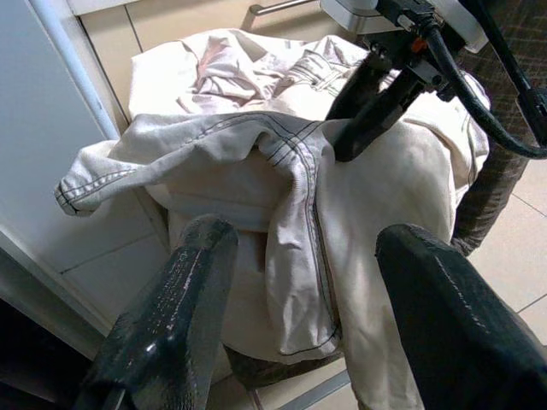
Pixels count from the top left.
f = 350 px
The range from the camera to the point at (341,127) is 26 centimetres.
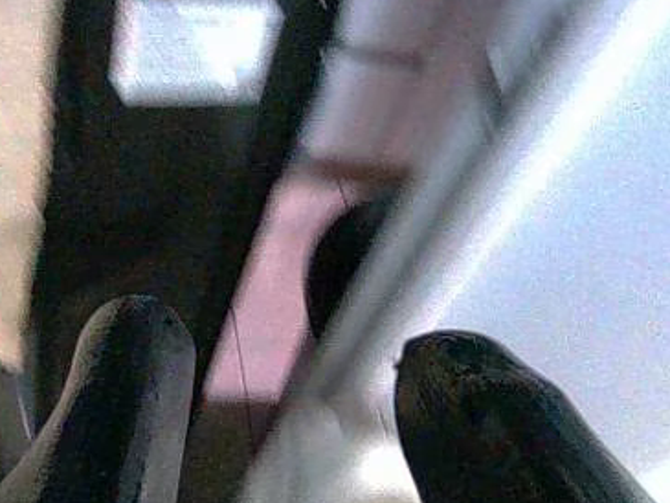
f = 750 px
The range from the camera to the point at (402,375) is 10 centimetres.
